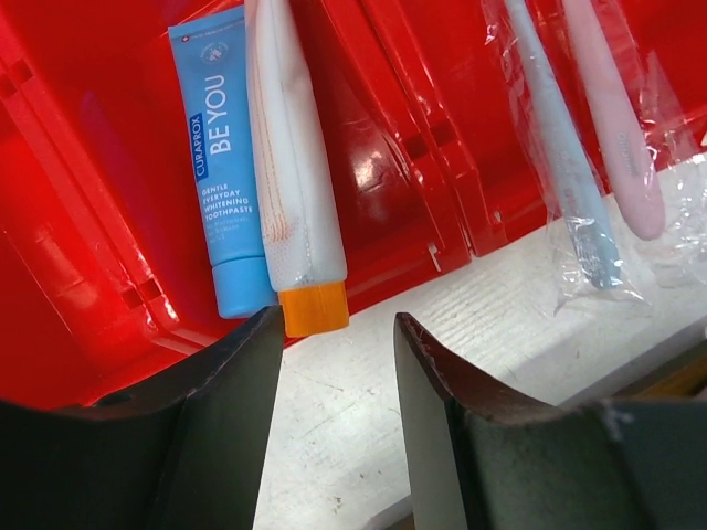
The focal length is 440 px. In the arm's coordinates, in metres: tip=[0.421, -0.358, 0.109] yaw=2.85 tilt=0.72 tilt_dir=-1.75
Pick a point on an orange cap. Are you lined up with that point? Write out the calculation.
Orange cap: pixel (315, 309)
Where the gripper would land if lowered straight down: (343, 305)
Gap right in the picture ~ -0.011 m
Gap up in the picture ~ -0.001 m
Picture right, in the arm's axes = (cos(yaw), sin(yaw)) = (cos(2.85), sin(2.85)) = (-0.958, 0.287)
Picture up, in the arm's axes = (-sin(yaw), cos(yaw)) = (-0.287, -0.958)
Move = gap right * picture right + gap up * picture up = -0.011 * (-0.958, 0.287) + (-0.001) * (-0.287, -0.958) = (0.011, -0.002) m
Target = tip + move = (0.421, -0.358) + (0.011, -0.002) = (0.432, -0.360) m
Distance to move = sqrt(0.011**2 + (-0.002)**2) = 0.011 m
Lined up (within 0.02 m)? 0.011 < 0.02, so yes
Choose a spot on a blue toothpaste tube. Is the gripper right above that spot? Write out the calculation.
Blue toothpaste tube: pixel (210, 43)
Where the gripper would land if lowered straight down: (343, 305)
Gap right in the picture ~ -0.068 m
Gap up in the picture ~ 0.110 m
Picture right, in the arm's axes = (cos(yaw), sin(yaw)) = (cos(2.85), sin(2.85)) = (-0.958, 0.287)
Picture up, in the arm's axes = (-sin(yaw), cos(yaw)) = (-0.287, -0.958)
Move = gap right * picture right + gap up * picture up = -0.068 * (-0.958, 0.287) + 0.110 * (-0.287, -0.958) = (0.034, -0.125) m
Target = tip + move = (0.421, -0.358) + (0.034, -0.125) = (0.455, -0.483) m
Distance to move = sqrt(0.034**2 + (-0.125)**2) = 0.130 m
Lined up (within 0.02 m)? 0.130 >= 0.02, so no
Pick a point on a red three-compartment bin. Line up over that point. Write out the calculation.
Red three-compartment bin: pixel (67, 118)
Where the gripper would land if lowered straight down: (343, 305)
Gap right in the picture ~ -0.099 m
Gap up in the picture ~ 0.068 m
Picture right, in the arm's axes = (cos(yaw), sin(yaw)) = (cos(2.85), sin(2.85)) = (-0.958, 0.287)
Picture up, in the arm's axes = (-sin(yaw), cos(yaw)) = (-0.287, -0.958)
Move = gap right * picture right + gap up * picture up = -0.099 * (-0.958, 0.287) + 0.068 * (-0.287, -0.958) = (0.075, -0.094) m
Target = tip + move = (0.421, -0.358) + (0.075, -0.094) = (0.496, -0.452) m
Distance to move = sqrt(0.075**2 + (-0.094)**2) = 0.120 m
Already lined up (within 0.02 m)? 0.120 >= 0.02, so no
